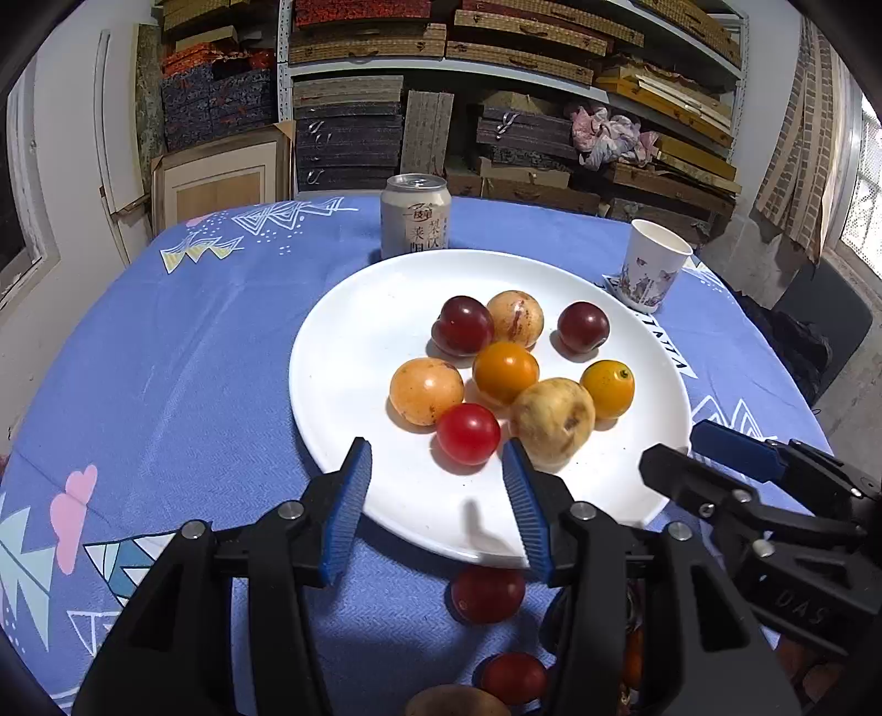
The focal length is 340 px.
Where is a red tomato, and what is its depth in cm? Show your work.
Location: (469, 434)
Opposite edges: (446, 411), (491, 456)
Size in the image = sqrt((491 - 446)^2 + (456 - 411)^2) = 64 px
Physical size ≈ 3.2 cm
Depth = focal length * physical size / size in the image = 340 * 3.2 / 64 = 17.0 cm
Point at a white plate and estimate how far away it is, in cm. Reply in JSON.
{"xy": [359, 353], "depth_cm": 22.1}
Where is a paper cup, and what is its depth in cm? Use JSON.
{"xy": [654, 265], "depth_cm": 27.1}
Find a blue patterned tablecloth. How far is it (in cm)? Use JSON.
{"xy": [193, 358], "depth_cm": 22.0}
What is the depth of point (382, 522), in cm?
11.9
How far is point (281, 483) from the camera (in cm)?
16.3
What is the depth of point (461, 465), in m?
0.17
